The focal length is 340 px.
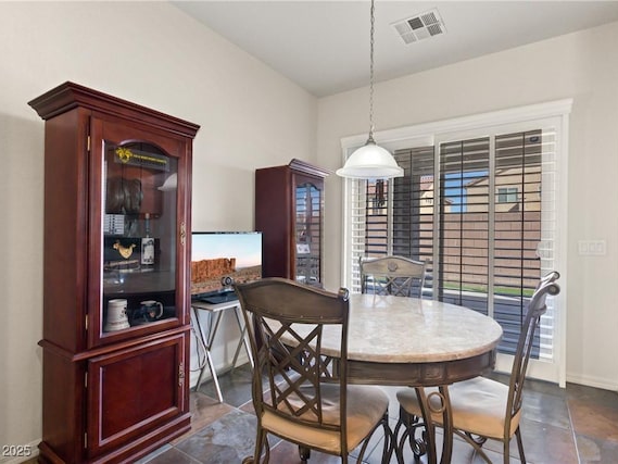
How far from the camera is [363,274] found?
2.72m

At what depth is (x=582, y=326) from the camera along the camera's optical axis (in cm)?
274

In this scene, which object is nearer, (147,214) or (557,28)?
(147,214)

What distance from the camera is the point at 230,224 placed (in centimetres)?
304

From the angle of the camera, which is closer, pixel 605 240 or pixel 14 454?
pixel 14 454

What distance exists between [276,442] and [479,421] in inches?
46.5

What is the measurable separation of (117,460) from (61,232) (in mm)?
1195

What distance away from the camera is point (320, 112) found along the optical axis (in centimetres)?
420

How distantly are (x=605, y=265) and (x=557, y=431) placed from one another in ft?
4.59

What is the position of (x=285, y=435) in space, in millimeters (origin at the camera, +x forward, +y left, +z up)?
(1376, 95, -822)

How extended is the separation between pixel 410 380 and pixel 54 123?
2.09 m

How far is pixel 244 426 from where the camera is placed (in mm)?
2156

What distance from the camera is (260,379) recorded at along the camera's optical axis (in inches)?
57.2

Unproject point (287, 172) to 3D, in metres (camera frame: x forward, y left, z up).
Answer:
(3.07, 0.19, 0.54)

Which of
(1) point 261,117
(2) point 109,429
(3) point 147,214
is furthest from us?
(1) point 261,117

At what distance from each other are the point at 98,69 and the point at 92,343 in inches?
65.1

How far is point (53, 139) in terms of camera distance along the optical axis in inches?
70.3

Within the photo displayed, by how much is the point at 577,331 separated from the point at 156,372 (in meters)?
3.20

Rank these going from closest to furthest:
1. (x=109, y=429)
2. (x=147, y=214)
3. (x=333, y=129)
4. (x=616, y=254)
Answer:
(x=109, y=429) < (x=147, y=214) < (x=616, y=254) < (x=333, y=129)

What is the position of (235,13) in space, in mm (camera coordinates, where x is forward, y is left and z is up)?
(2624, 566, 1681)

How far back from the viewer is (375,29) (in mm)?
2787

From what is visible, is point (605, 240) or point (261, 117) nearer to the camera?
point (605, 240)

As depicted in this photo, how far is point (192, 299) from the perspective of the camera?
99.1 inches
